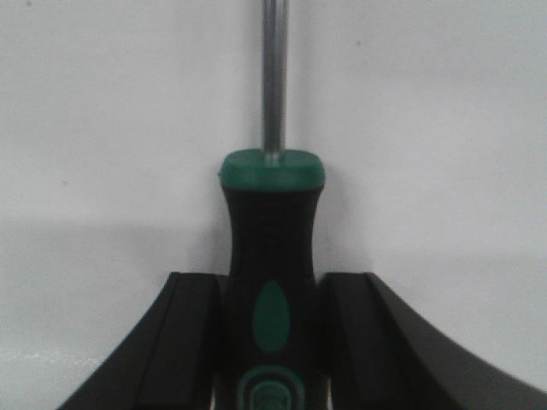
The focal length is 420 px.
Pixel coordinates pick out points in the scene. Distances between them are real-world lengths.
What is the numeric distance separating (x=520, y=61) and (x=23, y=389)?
160 millimetres

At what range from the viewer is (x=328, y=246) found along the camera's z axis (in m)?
0.116

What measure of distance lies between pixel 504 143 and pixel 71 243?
0.117 metres

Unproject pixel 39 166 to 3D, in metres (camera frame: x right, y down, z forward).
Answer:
(-0.060, -0.006, 0.109)

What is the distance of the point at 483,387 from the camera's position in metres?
0.061

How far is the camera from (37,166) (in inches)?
4.31

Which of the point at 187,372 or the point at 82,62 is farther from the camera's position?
the point at 82,62

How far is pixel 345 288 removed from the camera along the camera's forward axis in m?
0.099

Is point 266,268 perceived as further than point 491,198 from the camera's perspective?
No

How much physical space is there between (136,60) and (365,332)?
8.1 cm

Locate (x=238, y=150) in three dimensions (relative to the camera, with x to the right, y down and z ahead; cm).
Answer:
(-0.8, -1.0, 10.3)

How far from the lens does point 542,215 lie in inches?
5.45

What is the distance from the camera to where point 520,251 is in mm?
118

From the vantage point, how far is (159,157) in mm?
109

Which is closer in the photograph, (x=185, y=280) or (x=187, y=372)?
(x=187, y=372)

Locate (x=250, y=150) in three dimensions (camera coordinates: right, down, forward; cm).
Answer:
(-0.5, -1.0, 10.1)

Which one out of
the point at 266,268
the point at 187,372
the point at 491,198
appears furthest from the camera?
the point at 491,198

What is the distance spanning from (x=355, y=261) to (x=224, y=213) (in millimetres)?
39

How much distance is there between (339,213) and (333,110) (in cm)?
2.8

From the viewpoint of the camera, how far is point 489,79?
10.5 centimetres

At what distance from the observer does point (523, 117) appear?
108 millimetres

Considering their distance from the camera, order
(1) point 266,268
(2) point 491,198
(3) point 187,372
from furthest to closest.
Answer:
(2) point 491,198, (1) point 266,268, (3) point 187,372

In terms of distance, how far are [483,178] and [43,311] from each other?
125 millimetres
